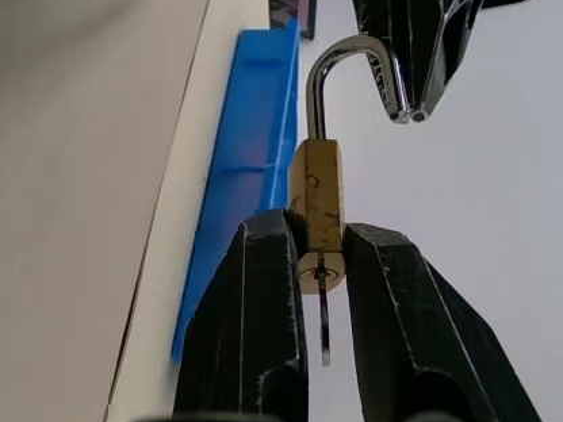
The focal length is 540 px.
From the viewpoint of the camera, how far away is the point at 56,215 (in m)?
0.195

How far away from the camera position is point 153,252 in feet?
1.030

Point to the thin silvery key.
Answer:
[325,323]

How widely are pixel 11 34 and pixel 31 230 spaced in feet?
0.210

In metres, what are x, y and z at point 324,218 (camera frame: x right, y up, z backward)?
(0.008, -0.001, -0.100)

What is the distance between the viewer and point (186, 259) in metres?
0.390

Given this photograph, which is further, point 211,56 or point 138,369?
point 211,56

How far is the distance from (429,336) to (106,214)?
0.200 metres

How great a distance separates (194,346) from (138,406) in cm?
27.2

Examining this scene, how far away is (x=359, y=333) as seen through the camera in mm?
85

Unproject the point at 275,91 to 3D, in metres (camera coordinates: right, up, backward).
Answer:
(-0.005, 0.102, -0.456)

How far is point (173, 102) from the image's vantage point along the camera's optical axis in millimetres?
329

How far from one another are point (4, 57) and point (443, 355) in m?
0.144

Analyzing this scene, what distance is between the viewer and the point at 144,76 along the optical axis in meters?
0.268

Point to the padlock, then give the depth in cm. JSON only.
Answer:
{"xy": [318, 190], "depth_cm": 10.2}

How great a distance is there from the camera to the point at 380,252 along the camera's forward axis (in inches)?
3.31

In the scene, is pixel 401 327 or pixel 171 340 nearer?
pixel 401 327

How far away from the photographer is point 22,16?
0.156 m
